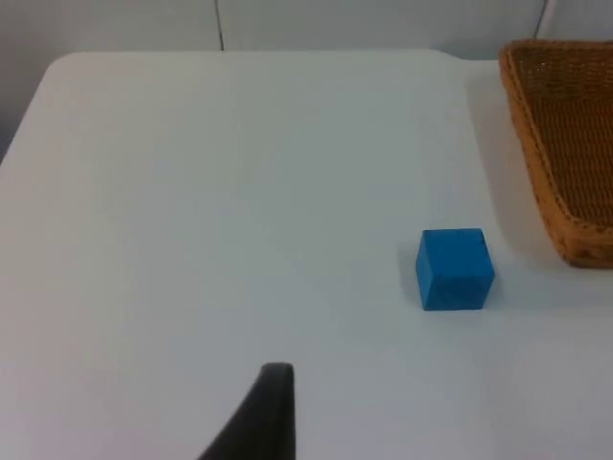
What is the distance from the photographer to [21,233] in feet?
1.805

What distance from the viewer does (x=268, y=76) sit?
72.1 cm

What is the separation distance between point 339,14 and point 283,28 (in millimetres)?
70

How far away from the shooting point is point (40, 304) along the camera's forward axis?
49.8 cm

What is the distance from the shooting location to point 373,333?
18.86 inches

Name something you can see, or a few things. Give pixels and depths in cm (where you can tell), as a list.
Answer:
- basket (565, 192)
- blue cube (455, 269): 46.1 cm

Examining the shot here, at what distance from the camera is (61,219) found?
0.562 metres

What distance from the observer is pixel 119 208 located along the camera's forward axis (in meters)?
0.572

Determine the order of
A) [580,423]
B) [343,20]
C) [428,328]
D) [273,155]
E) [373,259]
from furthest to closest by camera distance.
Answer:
[343,20] > [273,155] > [373,259] > [428,328] > [580,423]

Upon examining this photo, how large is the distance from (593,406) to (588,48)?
0.403m

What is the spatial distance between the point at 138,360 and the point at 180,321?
1.79 inches

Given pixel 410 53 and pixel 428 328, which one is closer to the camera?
pixel 428 328

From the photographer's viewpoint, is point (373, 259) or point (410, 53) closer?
point (373, 259)

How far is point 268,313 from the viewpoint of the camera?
1.611ft

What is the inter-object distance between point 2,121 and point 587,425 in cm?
80.2

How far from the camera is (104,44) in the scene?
2.447 feet

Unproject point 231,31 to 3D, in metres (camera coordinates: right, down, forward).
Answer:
(-0.098, -0.260, 0.734)

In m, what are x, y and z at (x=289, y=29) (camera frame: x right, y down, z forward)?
(-0.026, -0.263, 0.734)
